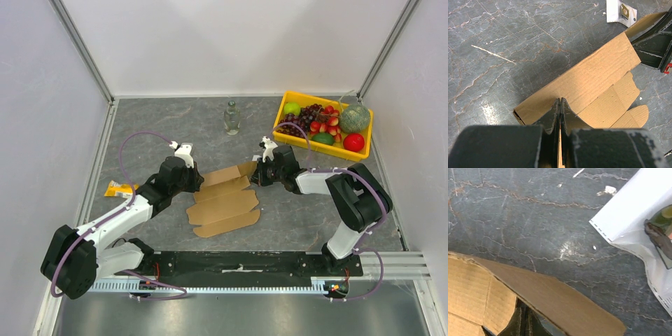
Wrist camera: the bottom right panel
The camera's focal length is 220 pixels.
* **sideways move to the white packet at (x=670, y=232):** Right by 7.0 centimetres
